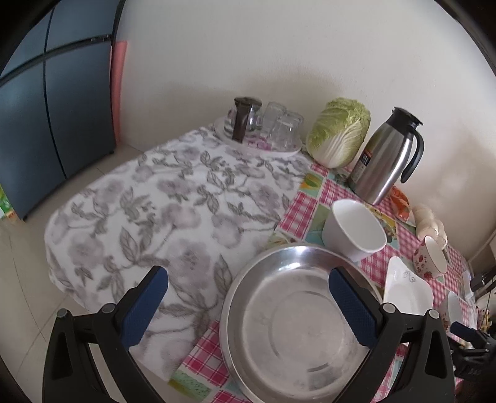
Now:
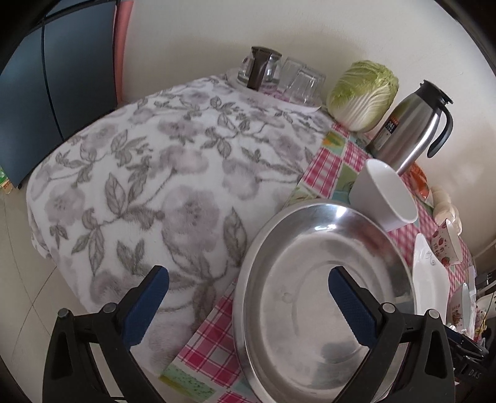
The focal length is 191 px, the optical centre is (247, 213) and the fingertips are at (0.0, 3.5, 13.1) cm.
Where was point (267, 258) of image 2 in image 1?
[246, 291]
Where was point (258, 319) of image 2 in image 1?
[241, 337]
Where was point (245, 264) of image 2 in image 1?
[227, 297]
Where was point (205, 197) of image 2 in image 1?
[199, 248]
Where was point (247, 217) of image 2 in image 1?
[232, 262]
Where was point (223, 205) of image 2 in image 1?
[213, 253]
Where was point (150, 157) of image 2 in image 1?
[154, 214]
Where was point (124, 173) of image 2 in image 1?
[134, 227]
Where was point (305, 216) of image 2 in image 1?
[277, 259]
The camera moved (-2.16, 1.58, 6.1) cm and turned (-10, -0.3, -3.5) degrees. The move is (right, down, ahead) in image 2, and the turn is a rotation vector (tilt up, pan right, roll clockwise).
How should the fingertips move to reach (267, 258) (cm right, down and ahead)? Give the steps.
Match in image 1: (246, 291)
Lens distortion: small
Without the rotation = (246, 291) rotated by (10, 0.3, 3.5) degrees = (244, 254)
Parallax in x = 244 - 267 = -23 px
Pixels from centre = 244 - 247 = -3 px
Depth = (focal length · move right - pixels from centre · move ahead) / parallax = (191 · (-2.16) - (-3) · 6.1) / (-23) = (-412.56 - (-18.3)) / (-23) = -394.26 / (-23) = 17.1 cm
Right of the camera = (x - centre x) · depth / focal length = (267 - 247) · 17.1 / 191 = 1.8 cm
Down from the camera = (y - centre y) · depth / focal length = (258 - 213) · 17.1 / 191 = 4.0 cm
From the fingertips = (right, down, depth) - fingertips = (1.8, 4.0, 17.1) - (0.0, 3.5, 13.1) = (1.8, 0.5, 4.0) cm
Between the fingers? no
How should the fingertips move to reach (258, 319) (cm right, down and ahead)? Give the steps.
Match in image 1: (241, 337)
Lens distortion: too large to triangulate
Depth ≈ 13.8 cm
Right of the camera ≈ 0.9 cm
Down from the camera ≈ 8.6 cm
From the fingertips = (right, down, depth) - fingertips = (0.9, 8.6, 13.8) - (0.0, 3.5, 13.1) = (0.9, 5.1, 0.7) cm
Between the fingers? no
